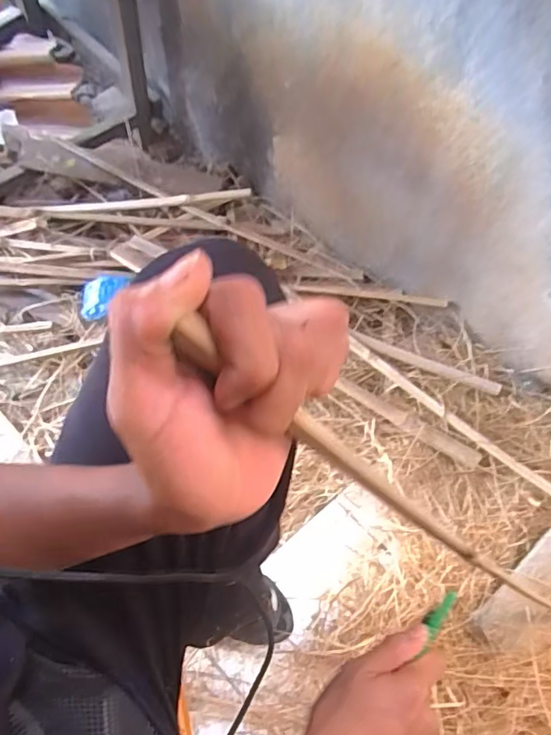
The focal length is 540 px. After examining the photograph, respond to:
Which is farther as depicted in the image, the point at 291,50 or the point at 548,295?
the point at 291,50

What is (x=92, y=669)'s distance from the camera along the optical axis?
35.3 cm

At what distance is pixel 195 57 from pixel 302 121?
0.880ft

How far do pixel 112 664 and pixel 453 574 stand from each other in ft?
1.790

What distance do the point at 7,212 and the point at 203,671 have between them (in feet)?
3.045

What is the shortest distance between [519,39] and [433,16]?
11.8 cm

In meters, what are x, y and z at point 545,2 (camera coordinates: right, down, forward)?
(0.277, -0.349, 0.684)

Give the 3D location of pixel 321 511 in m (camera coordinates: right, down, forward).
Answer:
(0.072, 0.245, 0.833)

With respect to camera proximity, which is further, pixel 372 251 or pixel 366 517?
pixel 372 251

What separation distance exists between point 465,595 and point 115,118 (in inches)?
46.20

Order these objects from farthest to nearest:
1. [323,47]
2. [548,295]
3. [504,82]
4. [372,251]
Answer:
[372,251] > [323,47] > [548,295] > [504,82]

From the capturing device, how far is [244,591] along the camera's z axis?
55.0 cm

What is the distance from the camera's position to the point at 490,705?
0.606 meters

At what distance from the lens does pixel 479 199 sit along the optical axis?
2.793 feet

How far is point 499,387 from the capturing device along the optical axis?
924mm

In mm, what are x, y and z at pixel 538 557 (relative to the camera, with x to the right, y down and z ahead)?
(375, 286, 745)

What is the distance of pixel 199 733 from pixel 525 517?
58.4cm

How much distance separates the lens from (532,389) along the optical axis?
916 millimetres

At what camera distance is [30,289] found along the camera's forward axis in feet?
3.409

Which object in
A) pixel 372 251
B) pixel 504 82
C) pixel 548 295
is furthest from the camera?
pixel 372 251

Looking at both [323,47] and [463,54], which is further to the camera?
[323,47]

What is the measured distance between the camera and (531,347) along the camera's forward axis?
91.4 cm

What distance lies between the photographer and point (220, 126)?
1.239 meters
